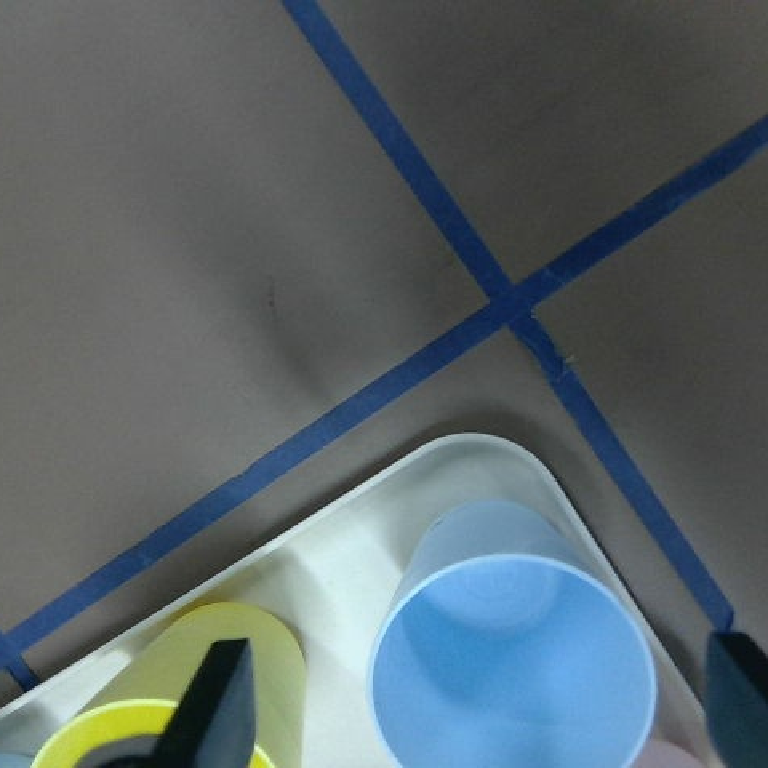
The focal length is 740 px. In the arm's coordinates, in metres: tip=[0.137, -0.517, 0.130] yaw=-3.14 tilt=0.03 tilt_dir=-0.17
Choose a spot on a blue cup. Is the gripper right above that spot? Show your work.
Blue cup: pixel (511, 663)
Where the gripper would land: (462, 511)
Offset right in the picture ≈ 0.016 m
Offset up in the picture ≈ -0.050 m
Picture right, in the arm's axes = (cos(yaw), sin(yaw)) = (cos(-3.14), sin(-3.14)) = (-1.000, -0.002)
Picture up, in the arm's axes = (-sin(yaw), cos(yaw)) = (0.002, -1.000)
Move = offset right · picture right + offset up · picture up = 0.016 · (-1.000, -0.002) + (-0.050) · (0.002, -1.000) = (-0.016, 0.050) m
Goal = tip + move = (0.137, -0.517) + (-0.016, 0.050) = (0.121, -0.467) m
Distance to move = √((-0.016)² + 0.050²) = 0.052 m
Lined up (within 0.02 m)? 0.052 ≥ 0.02, so no
